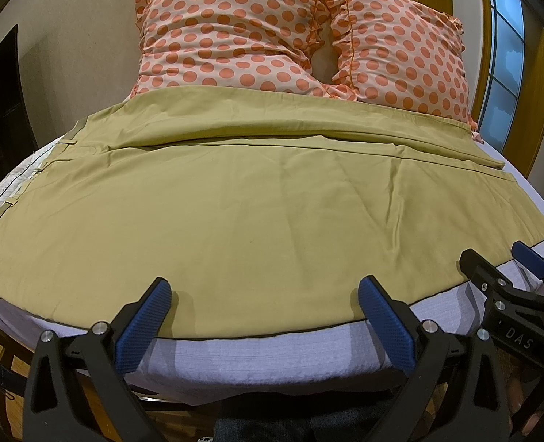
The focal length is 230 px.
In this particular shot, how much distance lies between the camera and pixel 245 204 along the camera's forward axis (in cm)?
15.7

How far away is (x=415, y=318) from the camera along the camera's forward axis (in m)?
0.07

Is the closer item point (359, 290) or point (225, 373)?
point (225, 373)

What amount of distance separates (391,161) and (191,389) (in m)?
0.26

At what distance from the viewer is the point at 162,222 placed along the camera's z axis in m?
0.14

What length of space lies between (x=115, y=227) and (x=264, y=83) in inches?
14.33

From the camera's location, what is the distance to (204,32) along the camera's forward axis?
1.119ft

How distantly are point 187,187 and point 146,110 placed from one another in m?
0.29

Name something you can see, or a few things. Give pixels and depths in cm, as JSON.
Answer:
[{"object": "pants", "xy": [252, 200], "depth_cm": 16.0}]

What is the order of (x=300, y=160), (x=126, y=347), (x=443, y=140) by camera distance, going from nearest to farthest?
(x=126, y=347) < (x=300, y=160) < (x=443, y=140)

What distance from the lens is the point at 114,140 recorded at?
234 mm

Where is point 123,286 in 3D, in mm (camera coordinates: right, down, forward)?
(-87, 39, 108)

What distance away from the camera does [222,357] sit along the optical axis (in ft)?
0.28

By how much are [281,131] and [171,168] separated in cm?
12.6

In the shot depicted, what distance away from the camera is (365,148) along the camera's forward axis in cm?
22.5

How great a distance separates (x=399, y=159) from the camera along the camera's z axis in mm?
214

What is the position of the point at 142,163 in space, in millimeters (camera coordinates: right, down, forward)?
(-132, -59, 198)

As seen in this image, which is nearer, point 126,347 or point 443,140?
point 126,347
